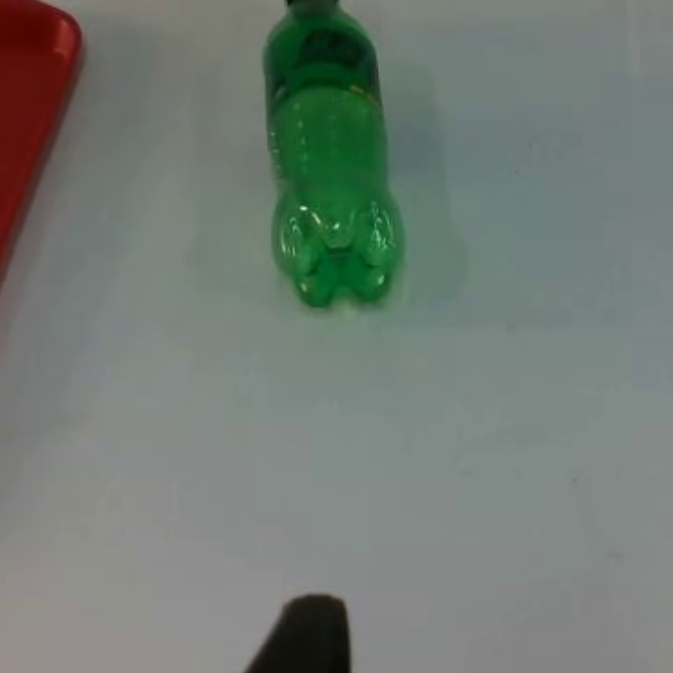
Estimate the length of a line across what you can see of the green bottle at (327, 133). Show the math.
Real span ≈ 5.6 cm
Opposite edges: (269, 136), (384, 131)
Span in the image = √((384 - 269)² + (136 - 131)²) = 115 px
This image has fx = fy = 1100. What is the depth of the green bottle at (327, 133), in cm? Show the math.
Depth = focal length × real span / span in the image = 1100 × 5.6 / 115 = 53.6 cm
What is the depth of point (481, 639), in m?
0.414
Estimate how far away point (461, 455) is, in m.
0.468
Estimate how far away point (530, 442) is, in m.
0.471
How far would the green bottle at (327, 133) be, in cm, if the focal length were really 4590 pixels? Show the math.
Depth = focal length × real span / span in the image = 4590 × 5.6 / 115 = 223.5 cm
